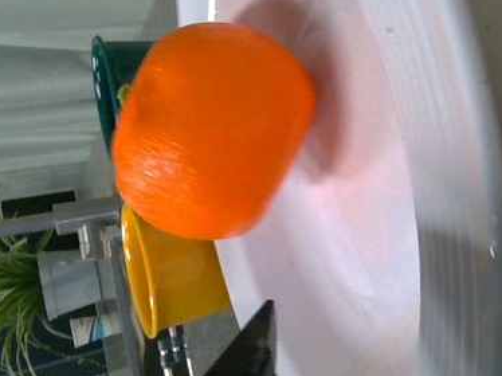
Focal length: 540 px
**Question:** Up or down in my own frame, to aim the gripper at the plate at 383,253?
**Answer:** down

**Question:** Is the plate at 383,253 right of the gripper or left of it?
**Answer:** right

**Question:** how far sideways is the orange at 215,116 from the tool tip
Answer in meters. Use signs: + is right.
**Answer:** -0.037

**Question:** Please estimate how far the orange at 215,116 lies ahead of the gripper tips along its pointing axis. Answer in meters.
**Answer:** 0.070

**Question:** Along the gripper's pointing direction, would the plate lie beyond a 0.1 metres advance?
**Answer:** no

